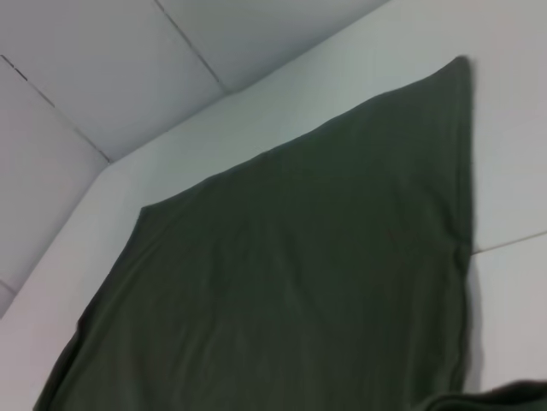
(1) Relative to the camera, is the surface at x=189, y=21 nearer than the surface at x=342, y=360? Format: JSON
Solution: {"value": false}
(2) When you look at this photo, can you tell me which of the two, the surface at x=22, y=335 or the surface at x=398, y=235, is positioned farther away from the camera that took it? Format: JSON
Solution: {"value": "surface at x=22, y=335"}
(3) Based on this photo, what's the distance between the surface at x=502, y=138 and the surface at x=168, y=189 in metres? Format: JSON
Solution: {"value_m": 0.548}
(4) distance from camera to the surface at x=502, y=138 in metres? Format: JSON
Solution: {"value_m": 0.428}
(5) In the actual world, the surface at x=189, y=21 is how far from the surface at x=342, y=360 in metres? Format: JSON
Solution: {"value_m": 0.717}
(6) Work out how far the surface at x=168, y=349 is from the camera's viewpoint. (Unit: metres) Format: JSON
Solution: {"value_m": 0.508}
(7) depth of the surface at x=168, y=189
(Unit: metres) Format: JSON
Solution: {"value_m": 0.840}
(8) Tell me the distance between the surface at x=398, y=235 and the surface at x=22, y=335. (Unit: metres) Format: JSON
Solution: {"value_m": 0.630}
